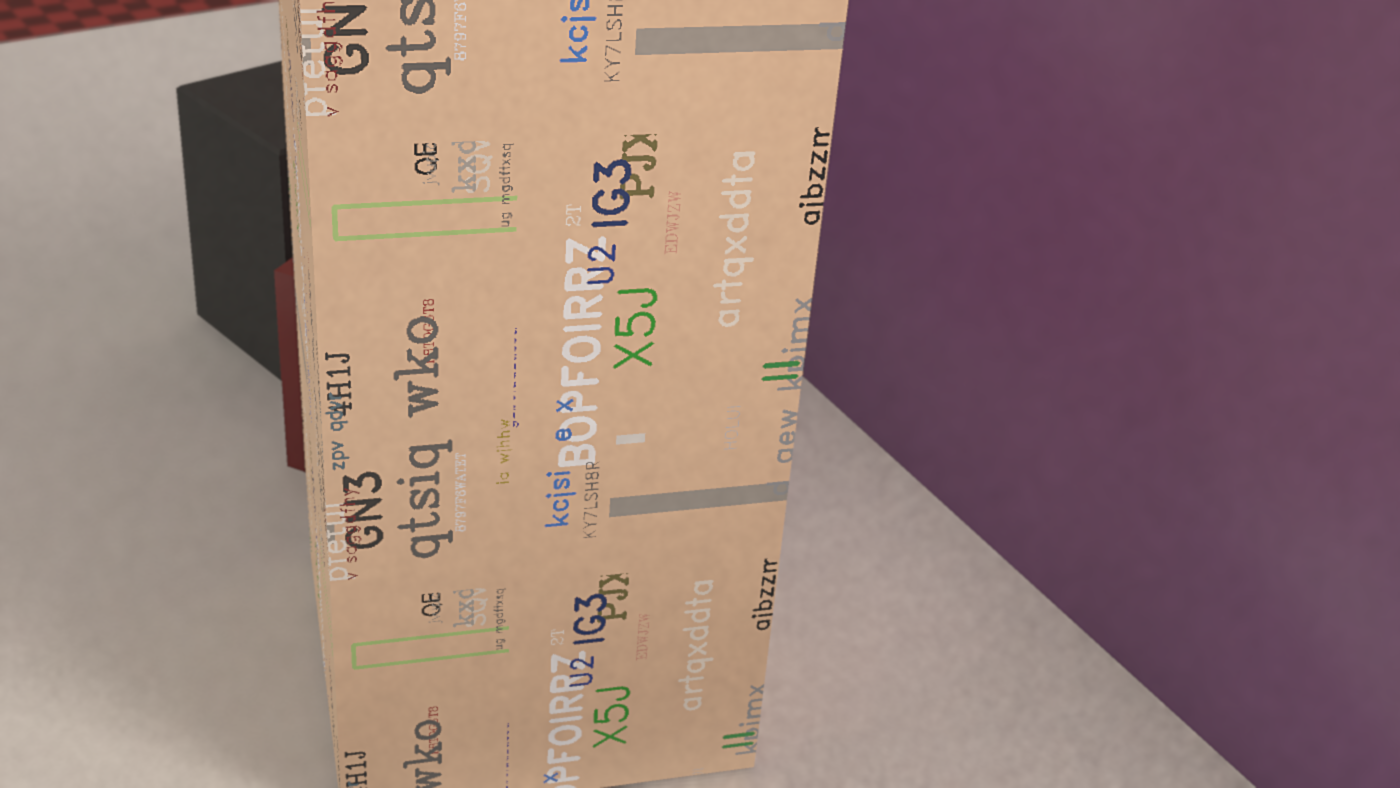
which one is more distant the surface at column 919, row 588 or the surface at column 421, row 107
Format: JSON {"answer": "surface at column 919, row 588"}
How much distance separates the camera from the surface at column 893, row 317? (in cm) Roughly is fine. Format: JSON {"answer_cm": 37}
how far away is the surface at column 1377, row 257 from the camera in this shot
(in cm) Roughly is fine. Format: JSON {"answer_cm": 26}
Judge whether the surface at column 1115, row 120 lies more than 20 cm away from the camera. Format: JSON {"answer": true}
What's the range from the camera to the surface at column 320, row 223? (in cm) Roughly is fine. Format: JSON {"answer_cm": 22}
